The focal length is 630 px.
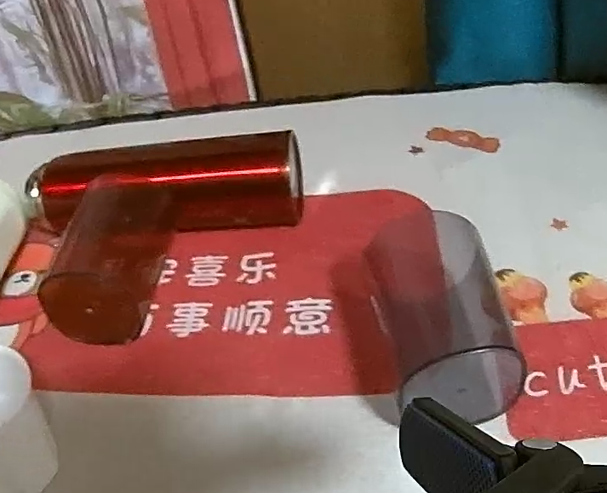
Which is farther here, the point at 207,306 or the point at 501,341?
the point at 207,306

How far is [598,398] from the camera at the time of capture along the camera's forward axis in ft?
0.966

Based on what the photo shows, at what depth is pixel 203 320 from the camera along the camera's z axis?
37.9cm

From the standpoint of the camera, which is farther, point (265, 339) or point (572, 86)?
point (572, 86)

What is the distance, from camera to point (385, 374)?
330mm

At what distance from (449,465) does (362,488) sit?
183 millimetres

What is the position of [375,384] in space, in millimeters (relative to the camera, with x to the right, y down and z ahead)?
(38, 71, 326)

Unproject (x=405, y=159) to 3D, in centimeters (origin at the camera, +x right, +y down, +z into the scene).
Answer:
(7.9, -6.6, 48.0)

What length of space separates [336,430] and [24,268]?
0.269 meters

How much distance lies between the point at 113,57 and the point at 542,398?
2.184 feet

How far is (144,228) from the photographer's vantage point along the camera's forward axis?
382mm

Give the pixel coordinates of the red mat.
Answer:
(309,332)

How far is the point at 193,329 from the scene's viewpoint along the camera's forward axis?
37.4 centimetres

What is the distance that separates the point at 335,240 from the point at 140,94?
485 millimetres

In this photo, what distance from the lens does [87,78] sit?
0.776 m

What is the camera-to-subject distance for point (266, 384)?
1.099 feet

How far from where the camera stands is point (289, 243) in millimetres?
424

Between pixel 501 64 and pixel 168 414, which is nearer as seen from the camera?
pixel 168 414
